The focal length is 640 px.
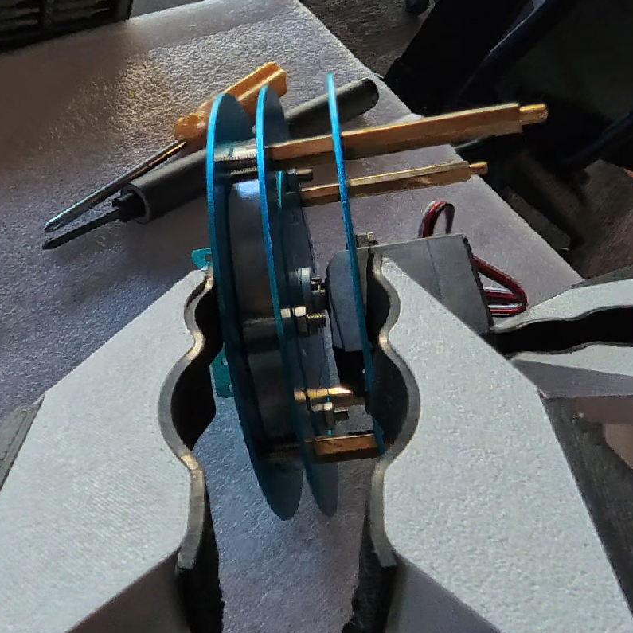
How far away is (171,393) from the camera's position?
3.77 inches

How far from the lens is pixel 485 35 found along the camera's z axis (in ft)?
2.276

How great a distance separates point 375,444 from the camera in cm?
14.0

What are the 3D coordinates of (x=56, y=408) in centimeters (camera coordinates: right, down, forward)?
(-3.8, 1.3, 9.2)

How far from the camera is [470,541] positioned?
0.073 m

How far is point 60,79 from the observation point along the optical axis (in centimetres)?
26.6

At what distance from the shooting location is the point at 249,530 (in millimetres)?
203

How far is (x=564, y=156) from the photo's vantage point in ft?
3.407

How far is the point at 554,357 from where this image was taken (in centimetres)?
20.8

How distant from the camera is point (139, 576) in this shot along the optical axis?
6.8cm
